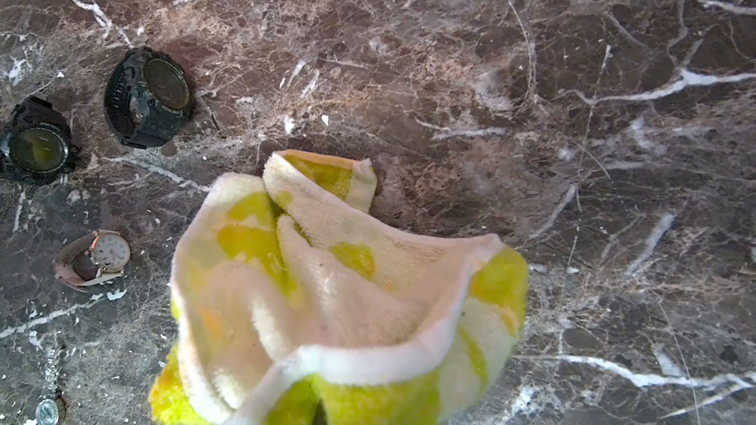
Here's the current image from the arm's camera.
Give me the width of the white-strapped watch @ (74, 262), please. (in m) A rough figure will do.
The white-strapped watch @ (74, 262) measures 0.07 meters across.
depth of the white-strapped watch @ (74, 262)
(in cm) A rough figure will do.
In this image, the depth of the white-strapped watch @ (74, 262) is roughly 31 centimeters.
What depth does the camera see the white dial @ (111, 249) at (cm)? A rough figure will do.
The white dial @ (111, 249) appears at a camera distance of 28 centimeters.
